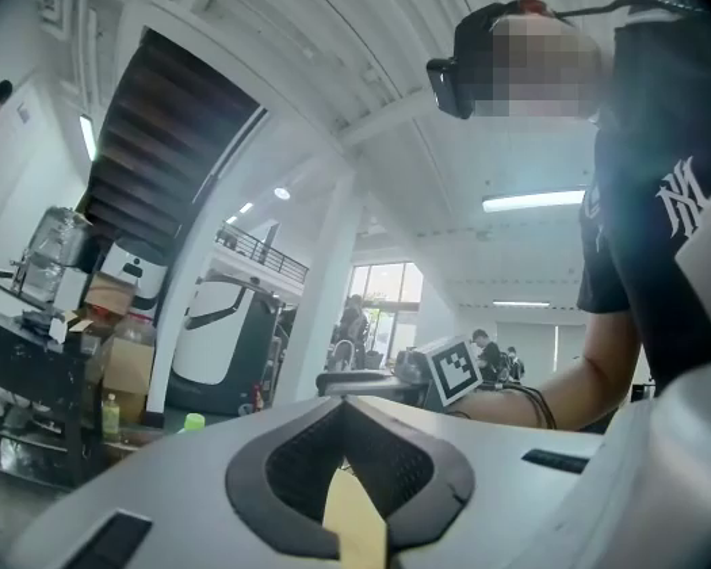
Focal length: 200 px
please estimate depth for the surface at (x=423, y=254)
332.8 cm
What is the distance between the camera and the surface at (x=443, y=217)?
250.1 cm
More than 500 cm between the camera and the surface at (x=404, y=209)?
no
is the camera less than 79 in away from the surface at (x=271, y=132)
yes
